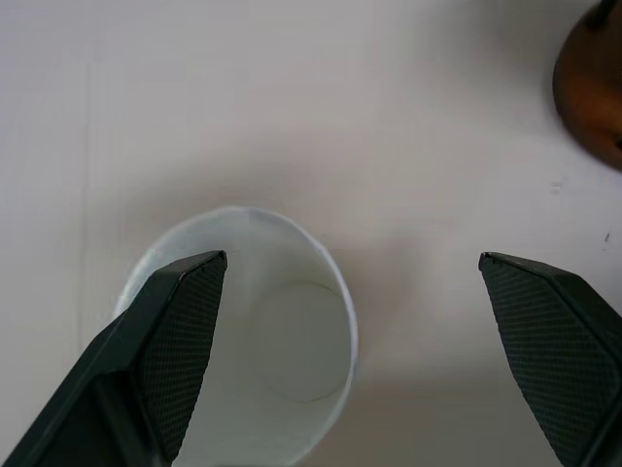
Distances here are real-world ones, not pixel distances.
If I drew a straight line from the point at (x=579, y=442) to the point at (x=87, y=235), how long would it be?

25.9 cm

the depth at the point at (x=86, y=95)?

27.0 cm

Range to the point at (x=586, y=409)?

6.4 cm

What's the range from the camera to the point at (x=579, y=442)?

6.5 cm

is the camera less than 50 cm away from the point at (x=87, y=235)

yep

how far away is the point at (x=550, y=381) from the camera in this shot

7.4 cm

